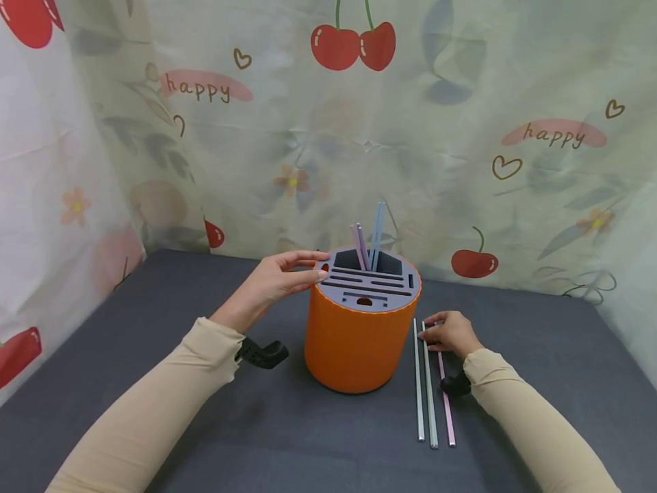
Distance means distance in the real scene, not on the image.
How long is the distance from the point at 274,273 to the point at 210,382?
14.8 cm

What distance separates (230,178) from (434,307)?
51.3 cm

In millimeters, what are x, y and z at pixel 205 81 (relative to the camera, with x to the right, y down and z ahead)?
(-196, -293, 561)

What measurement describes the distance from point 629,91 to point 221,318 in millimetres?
701

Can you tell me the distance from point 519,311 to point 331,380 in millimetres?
465

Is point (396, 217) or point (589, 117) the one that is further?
point (396, 217)

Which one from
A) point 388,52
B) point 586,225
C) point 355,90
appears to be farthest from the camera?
point 586,225

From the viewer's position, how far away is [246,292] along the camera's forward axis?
0.41 metres

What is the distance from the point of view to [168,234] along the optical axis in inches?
32.72

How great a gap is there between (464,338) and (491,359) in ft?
0.21

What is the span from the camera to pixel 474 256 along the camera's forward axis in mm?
727

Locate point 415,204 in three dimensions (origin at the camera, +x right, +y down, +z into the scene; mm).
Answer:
(175, -94, 675)

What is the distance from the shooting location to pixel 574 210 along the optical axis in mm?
624

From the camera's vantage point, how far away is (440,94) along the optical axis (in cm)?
54.7

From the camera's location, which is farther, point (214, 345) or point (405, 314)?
point (405, 314)

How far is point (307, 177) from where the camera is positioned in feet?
2.21

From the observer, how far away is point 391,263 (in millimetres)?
503

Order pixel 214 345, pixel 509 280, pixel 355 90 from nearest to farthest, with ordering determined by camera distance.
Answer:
pixel 214 345
pixel 355 90
pixel 509 280

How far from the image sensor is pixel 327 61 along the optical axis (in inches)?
21.50

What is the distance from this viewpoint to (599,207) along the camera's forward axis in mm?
619

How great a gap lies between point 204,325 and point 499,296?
647 mm

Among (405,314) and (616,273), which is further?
(616,273)

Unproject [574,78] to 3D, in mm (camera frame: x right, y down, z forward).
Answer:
(378, -287, 497)
